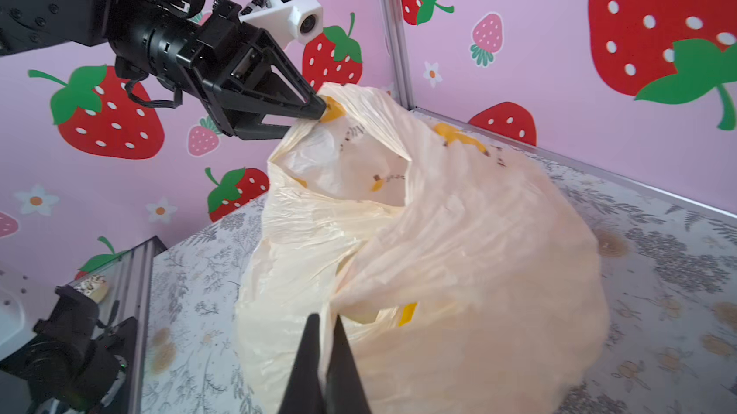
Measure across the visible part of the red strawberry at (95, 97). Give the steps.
Actual size ~ 15.9 cm
Opposite edges: (94, 66), (98, 155)
Size in pixels = sqrt((98 - 94)**2 + (155 - 66)**2) = 89 px
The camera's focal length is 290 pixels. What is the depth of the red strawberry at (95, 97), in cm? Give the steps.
Depth = focal length * actual size / size in pixels = 290 * 15.9 / 89 = 51.8 cm
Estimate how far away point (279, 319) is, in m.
0.151
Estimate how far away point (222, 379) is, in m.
0.376
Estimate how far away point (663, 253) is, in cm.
33.5
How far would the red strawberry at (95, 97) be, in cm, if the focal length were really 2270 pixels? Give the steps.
Depth = focal length * actual size / size in pixels = 2270 * 15.9 / 89 = 405.5 cm
